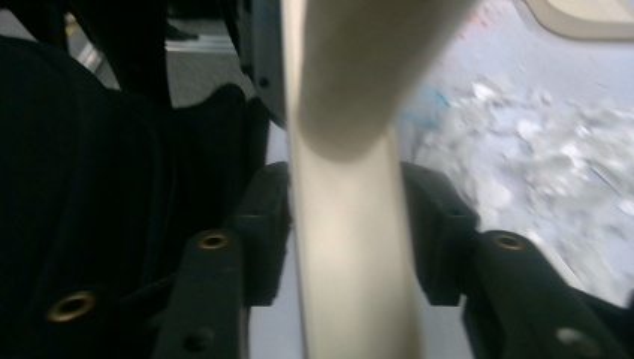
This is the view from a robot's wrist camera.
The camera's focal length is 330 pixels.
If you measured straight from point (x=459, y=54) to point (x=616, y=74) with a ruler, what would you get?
Approximately 12.4 cm
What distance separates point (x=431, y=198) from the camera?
Approximately 8.3 cm
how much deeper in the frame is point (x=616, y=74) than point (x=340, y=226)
Approximately 17.8 cm
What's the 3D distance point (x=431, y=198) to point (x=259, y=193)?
Approximately 4.6 cm
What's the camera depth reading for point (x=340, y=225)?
Approximately 8.1 cm
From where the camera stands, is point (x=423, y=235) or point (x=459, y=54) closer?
Point (x=423, y=235)
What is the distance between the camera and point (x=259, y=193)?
Approximately 9.0 cm
